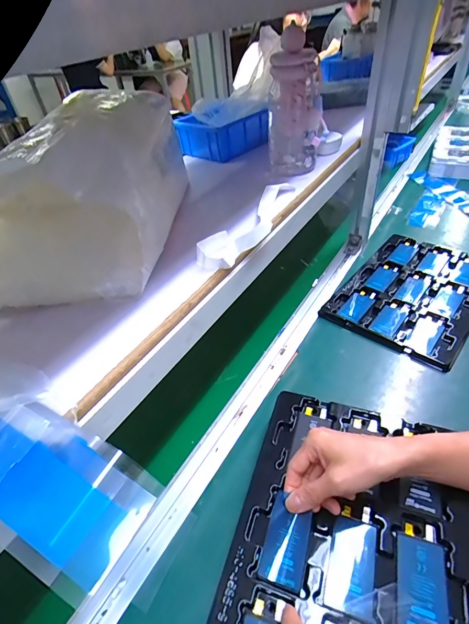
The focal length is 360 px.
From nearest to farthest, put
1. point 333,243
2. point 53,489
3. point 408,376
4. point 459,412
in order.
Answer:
point 53,489 → point 459,412 → point 408,376 → point 333,243

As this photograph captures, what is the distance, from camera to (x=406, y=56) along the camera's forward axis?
0.552 meters

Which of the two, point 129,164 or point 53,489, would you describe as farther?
point 129,164

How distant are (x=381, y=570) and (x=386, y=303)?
0.441m

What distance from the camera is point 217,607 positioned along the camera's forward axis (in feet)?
1.069

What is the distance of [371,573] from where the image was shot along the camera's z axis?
340 millimetres

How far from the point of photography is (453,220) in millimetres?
853

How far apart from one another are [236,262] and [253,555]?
12.20 inches

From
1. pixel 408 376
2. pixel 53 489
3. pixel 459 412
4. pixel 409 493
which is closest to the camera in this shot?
pixel 53 489

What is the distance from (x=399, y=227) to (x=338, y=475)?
69.1cm

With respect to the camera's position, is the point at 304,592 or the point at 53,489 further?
the point at 304,592

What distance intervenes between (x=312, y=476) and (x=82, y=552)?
252 millimetres

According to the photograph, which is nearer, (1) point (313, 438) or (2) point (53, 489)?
(2) point (53, 489)

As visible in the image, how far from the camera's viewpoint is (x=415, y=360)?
0.571 metres

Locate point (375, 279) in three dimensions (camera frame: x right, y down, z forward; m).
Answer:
(0.288, -0.067, 0.726)

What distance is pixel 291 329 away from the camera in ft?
2.137

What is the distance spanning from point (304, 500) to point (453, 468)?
0.493ft

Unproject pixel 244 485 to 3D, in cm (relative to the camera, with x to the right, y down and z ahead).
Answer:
(1.3, 22.3, 45.6)

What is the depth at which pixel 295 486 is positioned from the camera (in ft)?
1.220

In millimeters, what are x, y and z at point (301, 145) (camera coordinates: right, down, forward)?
(105, -260, 553)

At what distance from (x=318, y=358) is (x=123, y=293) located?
354 mm

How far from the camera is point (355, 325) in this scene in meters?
0.625

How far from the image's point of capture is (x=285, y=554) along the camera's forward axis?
0.357 meters
